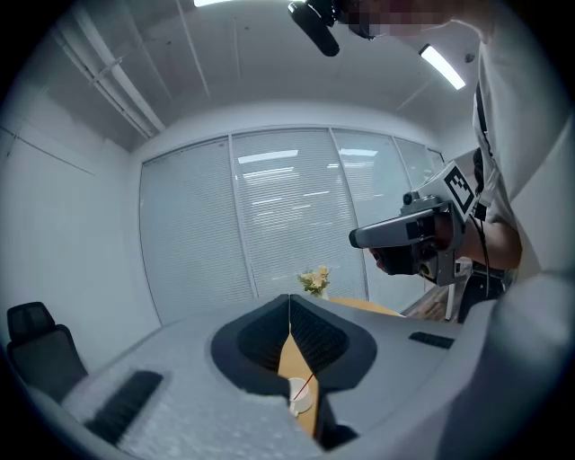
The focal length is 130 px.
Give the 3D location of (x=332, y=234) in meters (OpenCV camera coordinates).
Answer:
(0.432, 0.062, 1.257)

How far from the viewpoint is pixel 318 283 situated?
0.702 metres

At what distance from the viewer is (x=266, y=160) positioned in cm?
125.4

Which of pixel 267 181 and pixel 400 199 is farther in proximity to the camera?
pixel 400 199

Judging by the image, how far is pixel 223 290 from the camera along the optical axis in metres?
1.085

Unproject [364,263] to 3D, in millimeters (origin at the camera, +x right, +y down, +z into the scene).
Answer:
(791, 365, 1271)

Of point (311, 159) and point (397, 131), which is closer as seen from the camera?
point (311, 159)

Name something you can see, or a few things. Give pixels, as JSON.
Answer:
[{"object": "cup", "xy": [301, 397]}]

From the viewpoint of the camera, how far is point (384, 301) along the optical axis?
1284mm

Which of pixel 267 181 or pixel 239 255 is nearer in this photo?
pixel 239 255

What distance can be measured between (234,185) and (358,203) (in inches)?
49.66

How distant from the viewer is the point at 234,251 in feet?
3.718

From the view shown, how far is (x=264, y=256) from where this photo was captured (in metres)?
1.158

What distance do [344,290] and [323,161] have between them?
1351mm

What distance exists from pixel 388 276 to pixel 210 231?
76.45 inches

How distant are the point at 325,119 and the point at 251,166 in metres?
1.166

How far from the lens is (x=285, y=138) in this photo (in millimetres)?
1309

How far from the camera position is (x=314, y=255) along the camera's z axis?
3.982 feet
